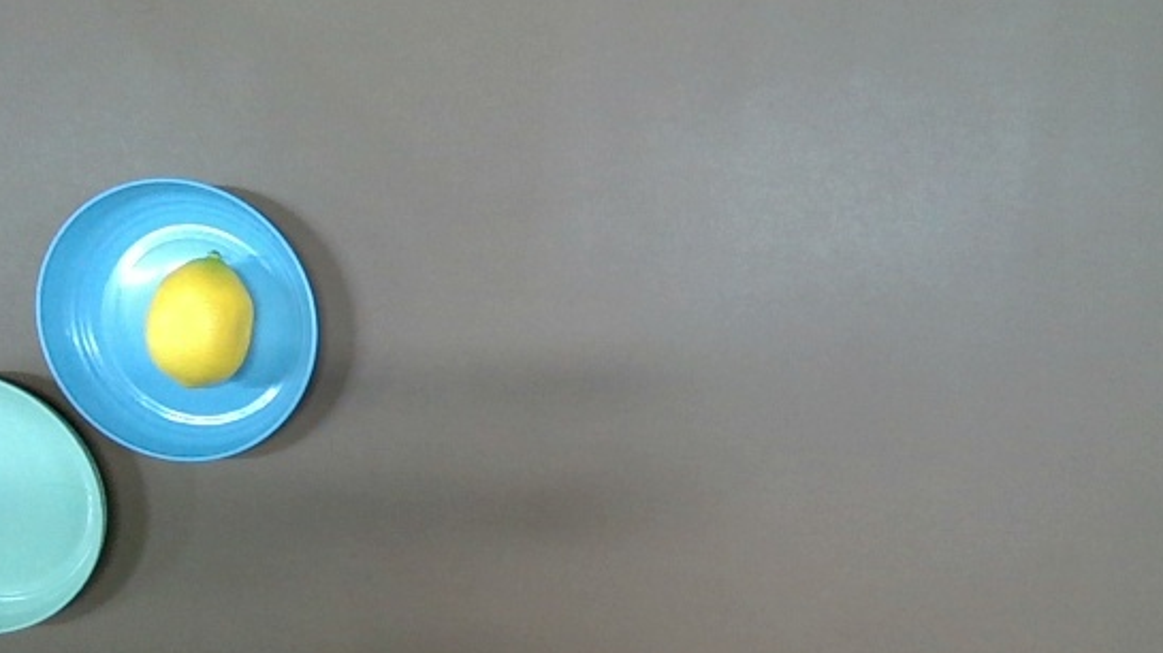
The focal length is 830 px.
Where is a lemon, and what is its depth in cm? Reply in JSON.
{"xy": [201, 312], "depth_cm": 53.5}
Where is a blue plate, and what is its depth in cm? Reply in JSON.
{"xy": [139, 231], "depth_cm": 57.5}
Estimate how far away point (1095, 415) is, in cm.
59.0
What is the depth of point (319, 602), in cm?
62.8
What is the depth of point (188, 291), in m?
0.533
